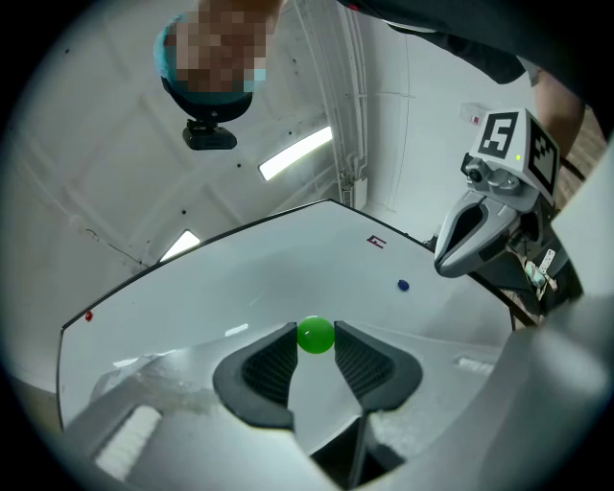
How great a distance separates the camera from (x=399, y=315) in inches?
9.87

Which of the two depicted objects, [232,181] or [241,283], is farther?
[232,181]

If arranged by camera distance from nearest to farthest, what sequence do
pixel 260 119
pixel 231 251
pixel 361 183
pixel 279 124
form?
pixel 231 251 < pixel 260 119 < pixel 279 124 < pixel 361 183

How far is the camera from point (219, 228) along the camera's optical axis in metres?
2.254

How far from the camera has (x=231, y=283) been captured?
286 mm

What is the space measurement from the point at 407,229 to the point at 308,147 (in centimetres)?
334.6

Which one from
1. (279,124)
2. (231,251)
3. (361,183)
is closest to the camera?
(231,251)

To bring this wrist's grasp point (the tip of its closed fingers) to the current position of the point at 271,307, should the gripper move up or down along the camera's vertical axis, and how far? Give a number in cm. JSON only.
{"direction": "down", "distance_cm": 5.9}

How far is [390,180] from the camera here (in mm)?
3042

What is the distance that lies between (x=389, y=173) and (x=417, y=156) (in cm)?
74.5

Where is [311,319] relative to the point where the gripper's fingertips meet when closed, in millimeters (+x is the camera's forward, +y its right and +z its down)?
(-5, -7, 3)

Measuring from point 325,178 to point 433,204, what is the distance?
251.9cm

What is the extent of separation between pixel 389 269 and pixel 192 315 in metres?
0.456

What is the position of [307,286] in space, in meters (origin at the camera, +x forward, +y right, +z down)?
(0.299, -0.006, 0.082)

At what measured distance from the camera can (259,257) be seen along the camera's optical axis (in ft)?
1.159

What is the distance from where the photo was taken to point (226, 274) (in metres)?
0.303

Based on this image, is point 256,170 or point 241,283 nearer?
point 241,283

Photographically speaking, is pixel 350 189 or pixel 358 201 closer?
pixel 350 189

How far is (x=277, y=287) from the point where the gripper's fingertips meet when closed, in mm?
198

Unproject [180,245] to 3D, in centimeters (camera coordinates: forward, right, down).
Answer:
(120.2, -133.5, -2.5)

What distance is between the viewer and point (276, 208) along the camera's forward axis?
8.979ft

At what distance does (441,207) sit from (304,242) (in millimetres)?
3717

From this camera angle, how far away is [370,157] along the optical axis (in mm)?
2977

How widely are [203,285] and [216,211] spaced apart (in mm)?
2325

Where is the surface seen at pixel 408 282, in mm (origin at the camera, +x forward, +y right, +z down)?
(317, 244, 88)

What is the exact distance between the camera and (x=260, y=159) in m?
2.144

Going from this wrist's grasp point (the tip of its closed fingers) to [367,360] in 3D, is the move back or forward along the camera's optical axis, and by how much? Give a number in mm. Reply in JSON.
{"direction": "back", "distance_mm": 48}
